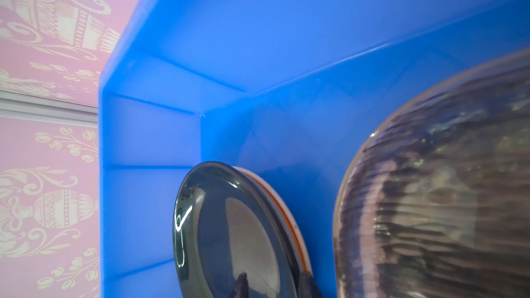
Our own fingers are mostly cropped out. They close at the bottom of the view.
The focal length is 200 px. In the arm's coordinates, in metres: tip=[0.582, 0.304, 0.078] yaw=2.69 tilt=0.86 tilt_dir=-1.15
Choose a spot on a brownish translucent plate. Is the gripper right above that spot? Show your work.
Brownish translucent plate: pixel (447, 213)
Going straight down, the gripper lands at: (288, 276)
Gap right in the picture ~ 0.063 m
Gap up in the picture ~ 0.034 m
Picture right, in the arm's axes = (cos(yaw), sin(yaw)) = (cos(2.69), sin(2.69)) = (-0.900, 0.436)
Picture up, in the arm's axes = (-sin(yaw), cos(yaw)) = (-0.436, -0.900)
Move = gap right * picture right + gap up * picture up = 0.063 * (-0.900, 0.436) + 0.034 * (-0.436, -0.900) = (-0.072, -0.003) m
Goal = tip + move = (0.582, 0.304) + (-0.072, -0.003) = (0.510, 0.301) m
Distance to move = sqrt((-0.072)**2 + (-0.003)**2) = 0.072 m
Lined up (within 0.02 m)? 0.072 >= 0.02, so no
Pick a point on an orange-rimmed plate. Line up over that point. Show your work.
Orange-rimmed plate: pixel (289, 219)
Going straight down, the gripper lands at: (288, 276)
Gap right in the picture ~ -0.007 m
Gap up in the picture ~ 0.026 m
Picture right, in the arm's axes = (cos(yaw), sin(yaw)) = (cos(2.69), sin(2.69)) = (-0.900, 0.436)
Picture up, in the arm's axes = (-sin(yaw), cos(yaw)) = (-0.436, -0.900)
Move = gap right * picture right + gap up * picture up = -0.007 * (-0.900, 0.436) + 0.026 * (-0.436, -0.900) = (-0.005, -0.026) m
Goal = tip + move = (0.582, 0.304) + (-0.005, -0.026) = (0.577, 0.278) m
Distance to move = sqrt((-0.005)**2 + (-0.026)**2) = 0.026 m
Already lined up (within 0.02 m)? 0.026 >= 0.02, so no
